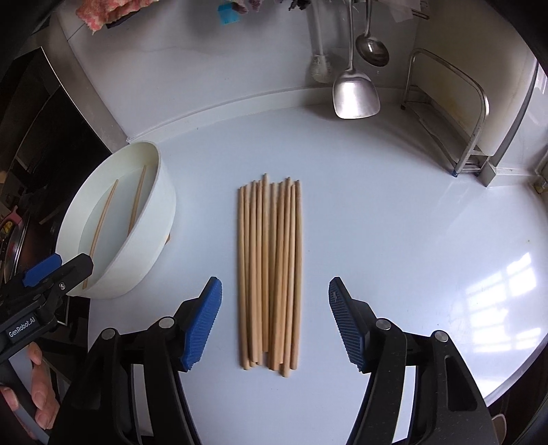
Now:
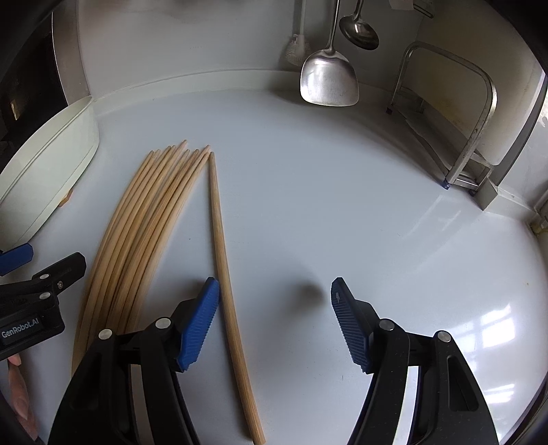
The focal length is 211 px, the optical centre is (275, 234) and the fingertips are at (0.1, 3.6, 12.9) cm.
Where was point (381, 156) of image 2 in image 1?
[397, 158]
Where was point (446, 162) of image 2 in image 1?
[454, 156]
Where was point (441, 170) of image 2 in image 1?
[450, 162]
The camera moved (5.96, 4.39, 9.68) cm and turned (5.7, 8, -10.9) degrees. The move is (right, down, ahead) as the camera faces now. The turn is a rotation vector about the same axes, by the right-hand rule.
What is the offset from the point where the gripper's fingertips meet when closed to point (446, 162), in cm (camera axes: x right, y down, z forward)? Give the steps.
In image 1: (454, 156)
Lens distortion: too large to triangulate
Depth by eye ≈ 19.7 cm
Right of the camera ≈ 22.5 cm
Down from the camera ≈ -9.4 cm
Offset = (right, down, depth) - fingertips = (22.5, -9.4, 19.7) - (0.1, 3.6, 12.9) = (22.4, -13.0, 6.8) cm
Would closing now pinch that exact spot? no
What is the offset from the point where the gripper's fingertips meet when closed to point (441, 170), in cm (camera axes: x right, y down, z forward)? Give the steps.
In image 1: (450, 162)
Lens distortion: too large to triangulate
Depth by eye ≈ 20.4 cm
Right of the camera ≈ 21.8 cm
Down from the camera ≈ -8.3 cm
Offset = (right, down, depth) - fingertips = (21.8, -8.3, 20.4) - (0.1, 3.6, 12.9) = (21.7, -11.9, 7.5) cm
Would closing now pinch that exact spot? no
